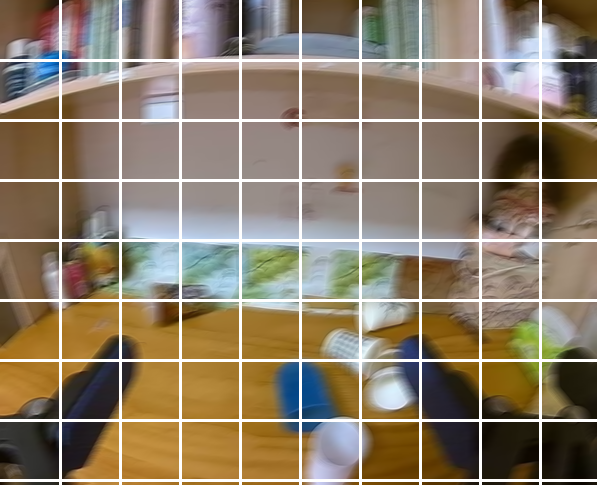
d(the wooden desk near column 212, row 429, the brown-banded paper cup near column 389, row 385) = 25.8 cm.
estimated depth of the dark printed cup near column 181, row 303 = 56.2 cm.
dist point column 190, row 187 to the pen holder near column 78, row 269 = 32.3 cm.
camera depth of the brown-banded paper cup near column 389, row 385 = 41.5 cm.
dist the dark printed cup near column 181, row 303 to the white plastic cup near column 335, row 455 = 40.7 cm.
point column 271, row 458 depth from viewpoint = 33.3 cm.
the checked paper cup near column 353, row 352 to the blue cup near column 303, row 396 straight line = 12.6 cm.
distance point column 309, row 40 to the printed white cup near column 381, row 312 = 46.9 cm.
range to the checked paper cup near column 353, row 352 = 46.9 cm.
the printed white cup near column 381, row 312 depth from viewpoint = 57.4 cm.
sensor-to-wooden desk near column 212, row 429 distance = 36.4 cm.
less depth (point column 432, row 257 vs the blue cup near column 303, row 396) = The blue cup near column 303, row 396.
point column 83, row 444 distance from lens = 5.7 cm.
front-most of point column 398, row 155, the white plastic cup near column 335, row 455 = The white plastic cup near column 335, row 455.
